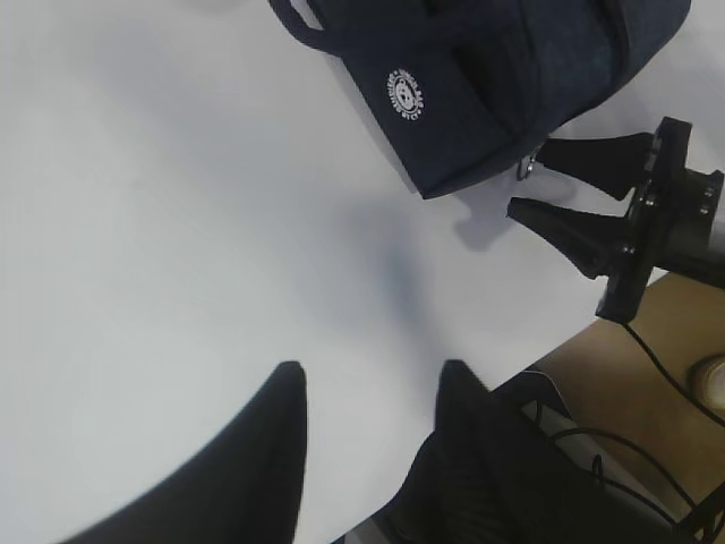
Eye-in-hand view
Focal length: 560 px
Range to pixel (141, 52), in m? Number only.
0.408
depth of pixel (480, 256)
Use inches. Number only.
17.7
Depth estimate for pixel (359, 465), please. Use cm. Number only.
41.5
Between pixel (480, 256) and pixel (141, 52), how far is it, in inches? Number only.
11.8
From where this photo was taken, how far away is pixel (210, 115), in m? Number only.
0.415
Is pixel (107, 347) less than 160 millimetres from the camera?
no
